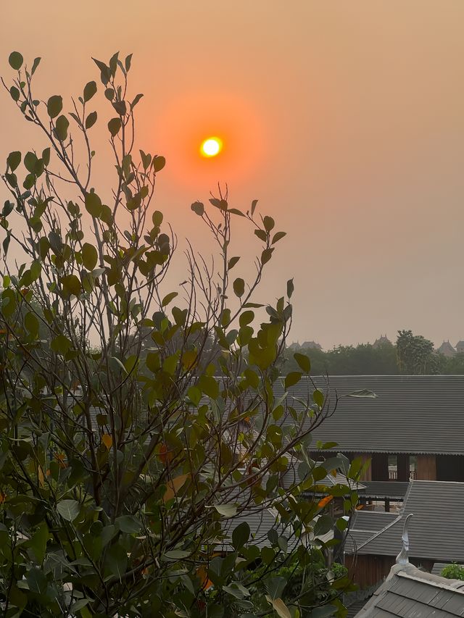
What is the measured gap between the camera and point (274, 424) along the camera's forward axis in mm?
2750

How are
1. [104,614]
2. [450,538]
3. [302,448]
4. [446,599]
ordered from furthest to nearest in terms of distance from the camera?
[450,538]
[446,599]
[302,448]
[104,614]

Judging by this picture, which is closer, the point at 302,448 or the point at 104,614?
the point at 104,614

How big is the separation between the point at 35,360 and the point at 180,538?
0.77 meters

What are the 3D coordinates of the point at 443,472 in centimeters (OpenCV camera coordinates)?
(925, 714, 3128)

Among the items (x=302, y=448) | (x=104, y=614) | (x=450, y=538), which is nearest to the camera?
(x=104, y=614)

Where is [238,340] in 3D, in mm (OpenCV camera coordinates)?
(24, 112, 2504)

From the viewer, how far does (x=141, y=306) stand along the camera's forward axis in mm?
2869

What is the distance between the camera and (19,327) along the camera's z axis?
2.83 metres

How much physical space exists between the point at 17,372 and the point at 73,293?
0.38 meters

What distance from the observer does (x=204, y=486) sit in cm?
254

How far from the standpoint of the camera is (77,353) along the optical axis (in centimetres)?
237

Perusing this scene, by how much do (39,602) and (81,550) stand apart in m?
0.20

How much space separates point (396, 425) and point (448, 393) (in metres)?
3.40

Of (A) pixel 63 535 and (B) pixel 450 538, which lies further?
(B) pixel 450 538

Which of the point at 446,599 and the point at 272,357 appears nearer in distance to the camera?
the point at 272,357

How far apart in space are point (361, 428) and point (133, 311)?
1225 inches

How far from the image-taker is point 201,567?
8.90 ft

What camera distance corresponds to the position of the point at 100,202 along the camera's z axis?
2555 millimetres

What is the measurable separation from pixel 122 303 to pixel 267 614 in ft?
4.10

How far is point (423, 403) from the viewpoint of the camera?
1332 inches

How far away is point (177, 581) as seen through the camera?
2.49 m

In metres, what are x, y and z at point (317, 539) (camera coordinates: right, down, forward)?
(0.31, 0.85, 2.64)
